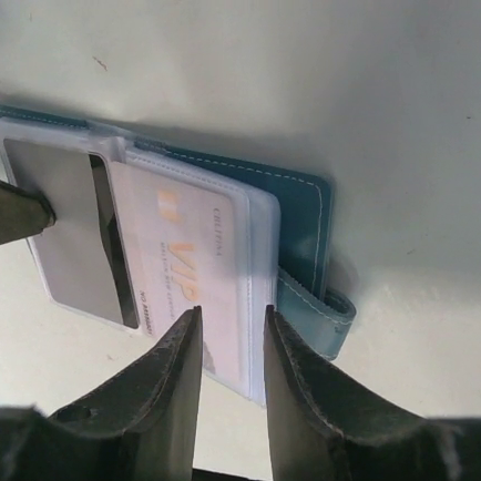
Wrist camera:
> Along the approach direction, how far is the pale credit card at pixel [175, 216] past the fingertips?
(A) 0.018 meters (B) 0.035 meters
(B)
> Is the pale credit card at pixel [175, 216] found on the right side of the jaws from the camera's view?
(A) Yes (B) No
(B)
